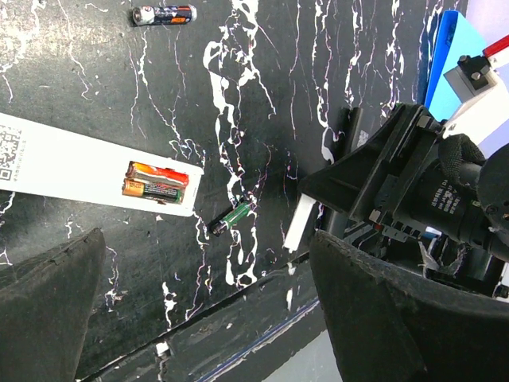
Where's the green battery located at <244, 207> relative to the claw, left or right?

Right.

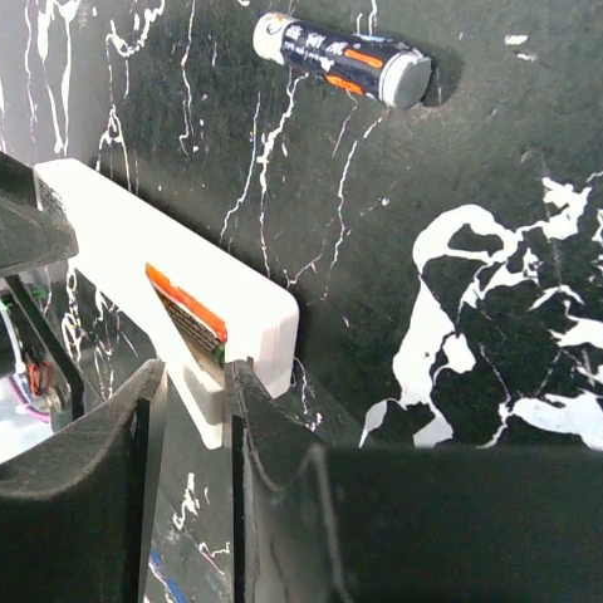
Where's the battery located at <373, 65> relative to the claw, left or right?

Right.

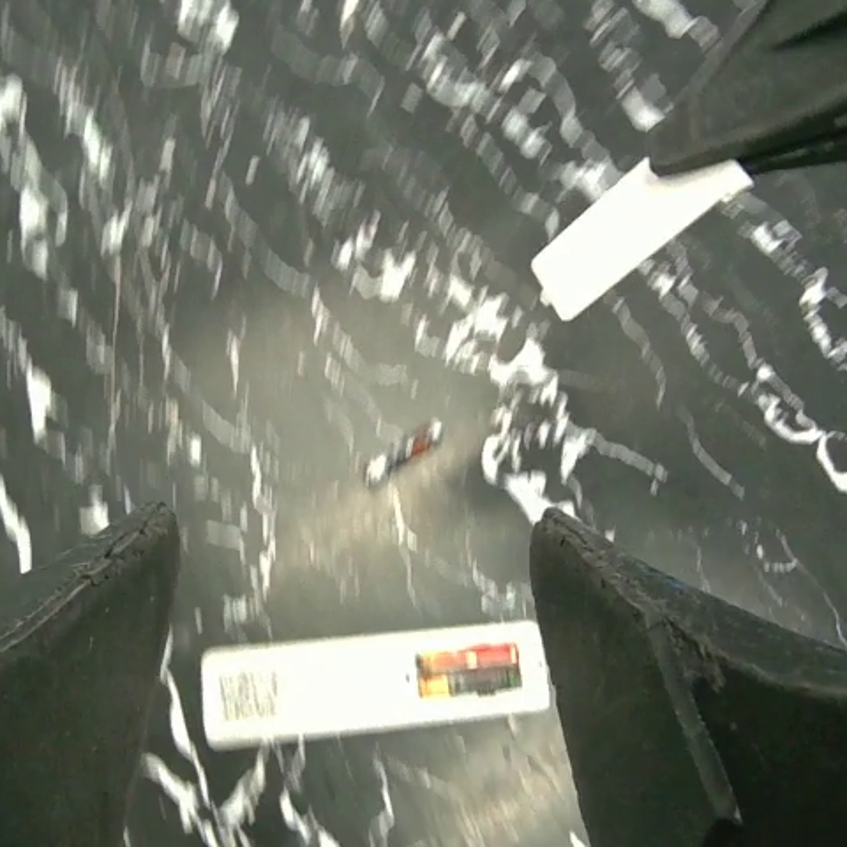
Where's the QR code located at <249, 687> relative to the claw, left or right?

Left.

